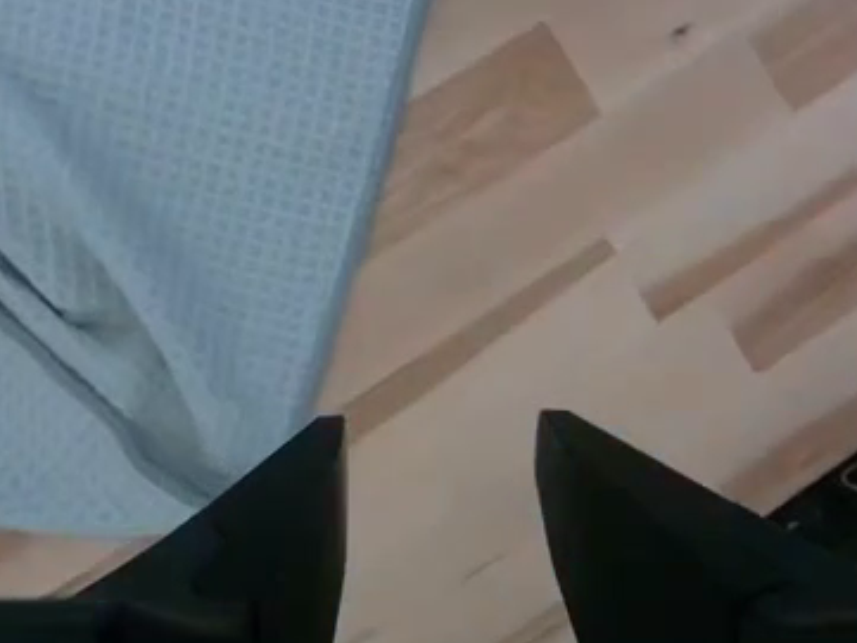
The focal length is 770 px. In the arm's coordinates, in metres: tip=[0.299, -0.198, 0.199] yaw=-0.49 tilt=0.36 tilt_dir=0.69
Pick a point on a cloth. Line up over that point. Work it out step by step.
Cloth: at (5, 103)
Where the gripper would land: (324, 353)
Gap right in the picture ≈ -0.122 m
Gap up in the picture ≈ 0.097 m
Picture right, in the arm's axes = (cos(yaw), sin(yaw)) = (cos(-0.49), sin(-0.49)) = (0.882, -0.471)
Picture up, in the arm's axes = (-sin(yaw), cos(yaw)) = (0.471, 0.882)
Move = gap right · picture right + gap up · picture up = -0.122 · (0.882, -0.471) + 0.097 · (0.471, 0.882) = (-0.062, 0.143) m
Goal = tip + move = (0.299, -0.198) + (-0.062, 0.143) = (0.237, -0.055) m
Distance to move = √((-0.062)² + 0.143²) = 0.156 m
Lined up already (within 0.02 m)? 0.156 ≥ 0.02, so no
